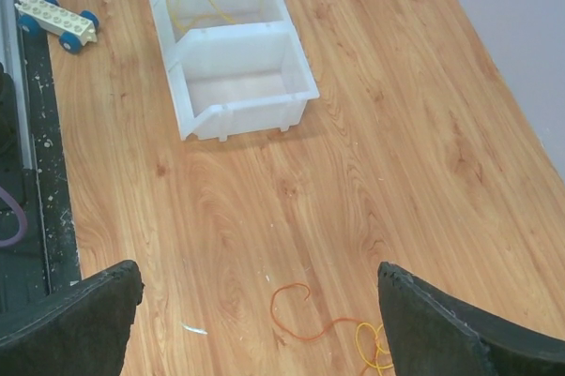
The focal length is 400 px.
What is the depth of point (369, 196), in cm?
56.2
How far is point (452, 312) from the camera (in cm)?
9.2
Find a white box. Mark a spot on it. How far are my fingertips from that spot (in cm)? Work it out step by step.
Where the fingertips would meet: pixel (258, 271), depth: about 14.9 cm
White box: pixel (241, 80), depth: about 59.8 cm
Ahead = object depth - fingertip depth = 59.8 - 14.9 = 44.9 cm
Right of the fingertips: about -4.3 cm
Down from the fingertips: about -23.0 cm
Straight-line distance = sqrt(ahead^2 + right^2 + down^2) = sqrt(44.9^2 + (-4.3)^2 + (-23.0)^2) = 50.6 cm
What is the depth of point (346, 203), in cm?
55.3
